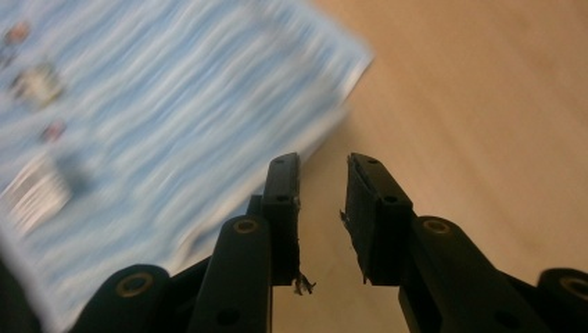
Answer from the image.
Operator: How far away from the viewer does the towel at <160, 110> sit? Tell me briefly.
Robot: It's roughly 179 millimeters from the lens.
Operator: Ranking the surface at <125, 280> and the surface at <110, 96> by distance from the camera, which comes out farther? Tell me briefly.
Robot: The surface at <110, 96>, I'd say.
Operator: In terms of distance to the camera, which is greater: the surface at <384, 171> or the surface at <92, 229>? Tell me briefly.
Robot: I think the surface at <92, 229>.
Operator: The surface at <524, 65> to the surface at <384, 232>, how far? Tell me briefly.
Robot: It comes to 230 millimeters.
Operator: Find the distance between the surface at <384, 232> and the camera. Tell me briefly.
Robot: Approximately 74 millimeters.
